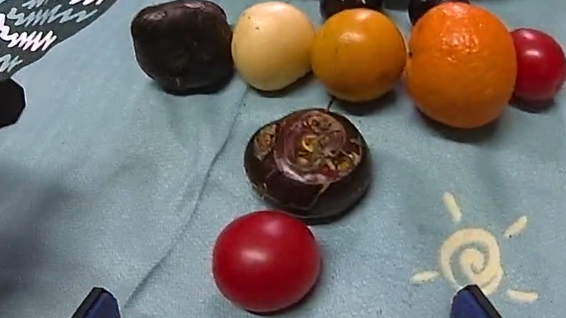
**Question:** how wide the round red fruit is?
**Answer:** 3.3 centimetres.

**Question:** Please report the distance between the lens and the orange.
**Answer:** 13.0 centimetres.

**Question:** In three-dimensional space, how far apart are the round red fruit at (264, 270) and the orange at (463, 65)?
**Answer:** 9.1 centimetres.

